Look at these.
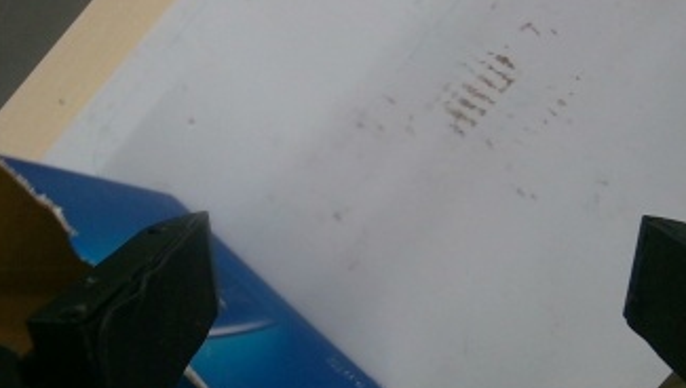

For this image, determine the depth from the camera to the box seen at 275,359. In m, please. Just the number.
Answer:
0.275
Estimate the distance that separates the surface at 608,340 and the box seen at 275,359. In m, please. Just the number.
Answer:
0.234
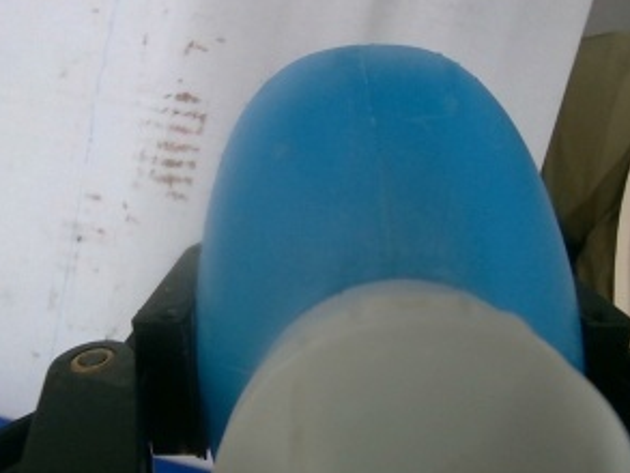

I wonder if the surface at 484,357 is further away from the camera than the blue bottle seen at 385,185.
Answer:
no
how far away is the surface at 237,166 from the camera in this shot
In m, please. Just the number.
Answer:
0.092
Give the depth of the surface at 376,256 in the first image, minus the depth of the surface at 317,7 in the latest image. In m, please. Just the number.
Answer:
0.058
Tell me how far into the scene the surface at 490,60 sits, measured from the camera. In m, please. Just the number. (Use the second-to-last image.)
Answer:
0.356
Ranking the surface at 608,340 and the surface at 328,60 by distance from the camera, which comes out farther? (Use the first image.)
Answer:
surface at 328,60
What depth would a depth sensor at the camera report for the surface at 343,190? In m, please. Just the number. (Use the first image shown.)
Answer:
0.371
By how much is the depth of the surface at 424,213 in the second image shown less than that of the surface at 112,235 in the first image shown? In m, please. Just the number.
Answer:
0.176
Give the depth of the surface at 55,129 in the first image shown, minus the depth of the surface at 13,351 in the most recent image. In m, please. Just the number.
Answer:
0.104
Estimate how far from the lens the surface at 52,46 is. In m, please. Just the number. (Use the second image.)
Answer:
0.315
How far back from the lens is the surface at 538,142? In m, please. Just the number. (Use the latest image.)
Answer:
0.300
